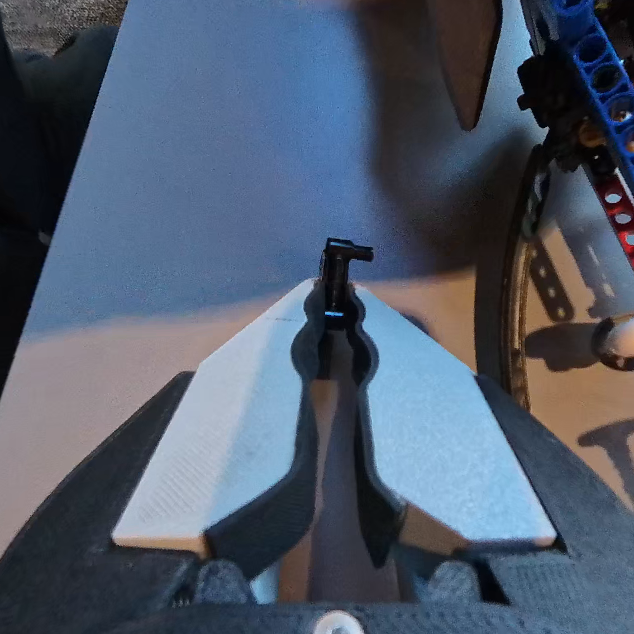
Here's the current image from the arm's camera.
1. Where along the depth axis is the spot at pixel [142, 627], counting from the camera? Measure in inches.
Approximately 2.0 inches.
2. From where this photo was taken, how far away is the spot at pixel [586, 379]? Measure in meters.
The depth is 0.155 meters.
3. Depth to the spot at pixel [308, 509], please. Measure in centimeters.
8.1 centimeters.
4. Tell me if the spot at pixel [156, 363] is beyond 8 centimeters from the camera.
yes
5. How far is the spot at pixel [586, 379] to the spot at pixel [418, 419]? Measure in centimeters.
Roughly 10.5 centimeters.
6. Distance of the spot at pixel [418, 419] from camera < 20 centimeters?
yes
